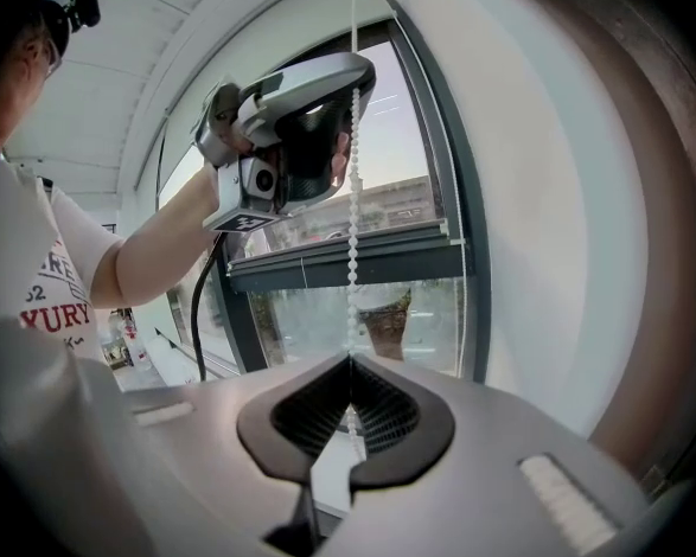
- In this picture, how far from the camera is the point at (388,159)?
[a] 737 mm [b] 342 mm
- [b] 342 mm
- Give the depth of the point at (330,189) relative to the camera.
[a] 146 mm [b] 280 mm
- [a] 146 mm
- need distance the point at (254,147) to the point at (388,159)
[a] 49 mm [b] 315 mm [c] 169 mm [d] 91 mm
- [b] 315 mm
- Which of these two is further from the camera: the point at (421,248), the point at (351,401)?
[a] the point at (351,401) [b] the point at (421,248)
- [b] the point at (421,248)
- Depth ordering question: the point at (254,147) in front of the point at (210,353) relative to the camera?
[a] Yes [b] No
- [a] Yes
- The point at (330,189) and the point at (210,353): distance?
[a] 1915 mm [b] 2968 mm
- [a] 1915 mm
- What's the camera depth reading for the point at (275,273)?
[a] 563 mm [b] 71 mm [c] 141 mm [d] 282 mm
- [a] 563 mm
